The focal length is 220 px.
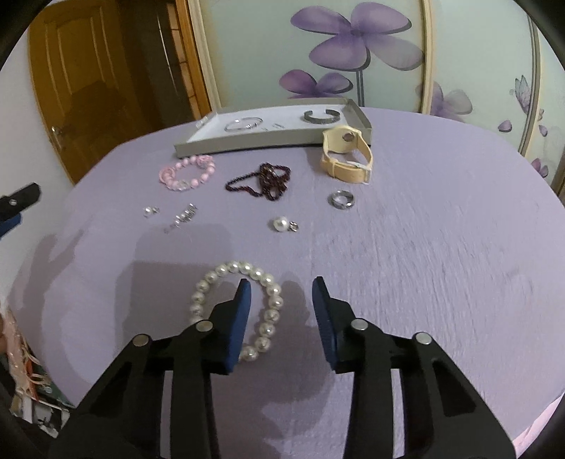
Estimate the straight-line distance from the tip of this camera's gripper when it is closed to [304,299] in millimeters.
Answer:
18

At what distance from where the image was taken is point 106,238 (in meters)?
0.207

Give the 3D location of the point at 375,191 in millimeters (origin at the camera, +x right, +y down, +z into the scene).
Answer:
(93, -38, 202)

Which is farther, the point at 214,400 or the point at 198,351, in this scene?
the point at 214,400

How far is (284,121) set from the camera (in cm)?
36.5

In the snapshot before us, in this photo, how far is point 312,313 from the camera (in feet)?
0.424

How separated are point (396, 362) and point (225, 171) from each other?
0.262 meters

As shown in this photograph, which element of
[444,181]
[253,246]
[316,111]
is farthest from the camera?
[316,111]

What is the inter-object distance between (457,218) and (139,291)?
30.3 cm

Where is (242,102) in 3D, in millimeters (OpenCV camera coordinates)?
(-154, -491, 730)

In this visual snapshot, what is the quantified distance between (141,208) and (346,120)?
0.359 m

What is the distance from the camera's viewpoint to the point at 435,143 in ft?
0.906

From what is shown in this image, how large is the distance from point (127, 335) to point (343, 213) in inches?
8.28

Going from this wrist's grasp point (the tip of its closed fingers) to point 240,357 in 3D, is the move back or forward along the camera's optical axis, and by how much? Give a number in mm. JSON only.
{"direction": "back", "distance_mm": 18}

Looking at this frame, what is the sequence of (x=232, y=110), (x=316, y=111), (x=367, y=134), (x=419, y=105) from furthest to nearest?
(x=419, y=105)
(x=232, y=110)
(x=316, y=111)
(x=367, y=134)

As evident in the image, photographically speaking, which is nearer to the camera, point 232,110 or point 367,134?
point 367,134

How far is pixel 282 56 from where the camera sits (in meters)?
0.585

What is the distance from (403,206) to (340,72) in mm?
686

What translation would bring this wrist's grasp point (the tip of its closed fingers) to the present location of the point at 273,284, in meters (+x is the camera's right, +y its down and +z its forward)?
(-0.007, 0.000, 0.013)

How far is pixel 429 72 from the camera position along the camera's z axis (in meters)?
0.504

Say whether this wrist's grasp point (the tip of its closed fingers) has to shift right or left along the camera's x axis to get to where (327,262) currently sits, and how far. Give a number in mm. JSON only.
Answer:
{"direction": "right", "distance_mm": 31}

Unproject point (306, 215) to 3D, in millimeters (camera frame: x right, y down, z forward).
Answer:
(21, -12, 190)

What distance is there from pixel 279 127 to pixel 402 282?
0.310m

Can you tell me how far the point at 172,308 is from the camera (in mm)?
140

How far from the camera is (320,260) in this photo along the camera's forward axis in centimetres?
15.6

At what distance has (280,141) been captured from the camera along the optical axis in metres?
0.278

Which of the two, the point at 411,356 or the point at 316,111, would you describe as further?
the point at 316,111
